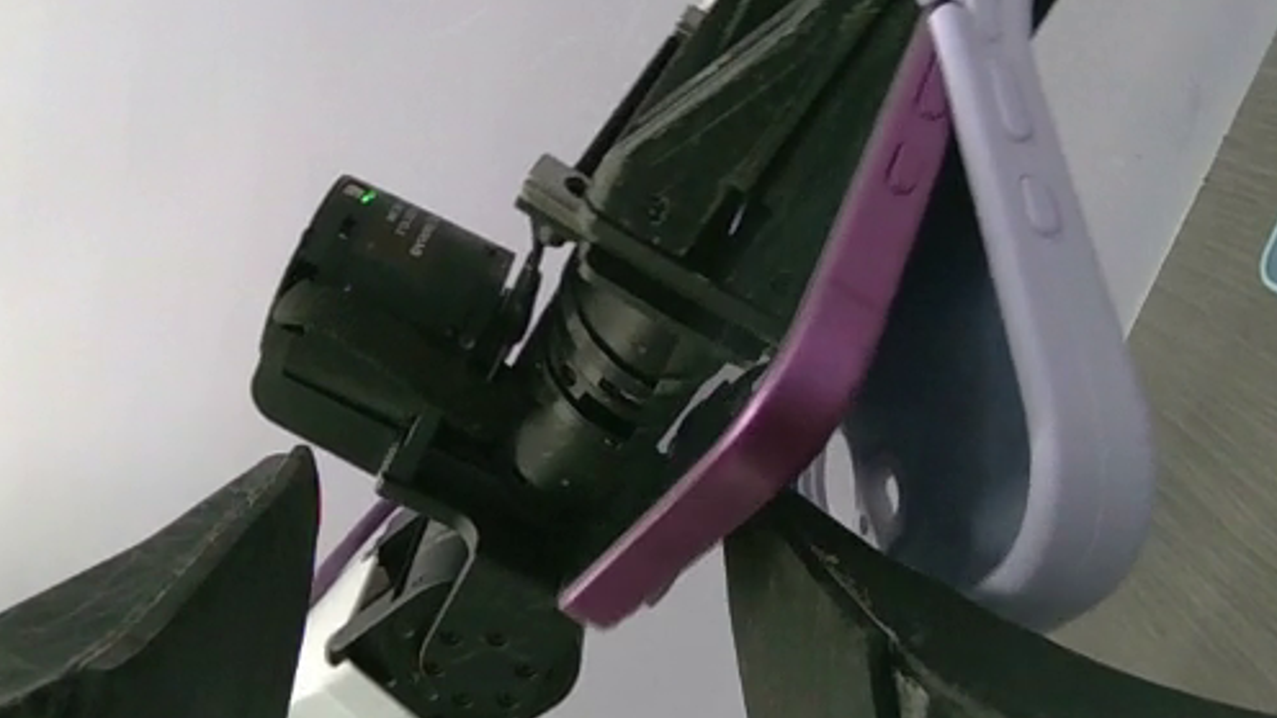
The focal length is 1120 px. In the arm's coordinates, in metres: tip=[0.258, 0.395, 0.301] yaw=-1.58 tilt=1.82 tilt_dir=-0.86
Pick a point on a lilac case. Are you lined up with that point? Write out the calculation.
Lilac case: at (1036, 451)
Spot straight below the gripper: right of the picture
Gap right in the picture ~ 0.024 m, after correcting for the viewing angle (in raw pixels, the point is left of the landing spot)
Gap up in the picture ~ -0.043 m
Picture right, in the arm's axes = (cos(yaw), sin(yaw)) = (cos(-1.58), sin(-1.58)) = (-0.009, -1.000)
Picture up, in the arm's axes = (-sin(yaw), cos(yaw)) = (1.000, -0.009)
Move = gap right * picture right + gap up * picture up = 0.024 * (-0.009, -1.000) + (-0.043) * (1.000, -0.009) = (-0.043, -0.024) m
Goal = tip + move = (0.258, 0.395) + (-0.043, -0.024) = (0.215, 0.371) m
Distance to move = sqrt((-0.043)**2 + (-0.024)**2) = 0.049 m
Lined up (within 0.02 m)? 0.049 >= 0.02, so no
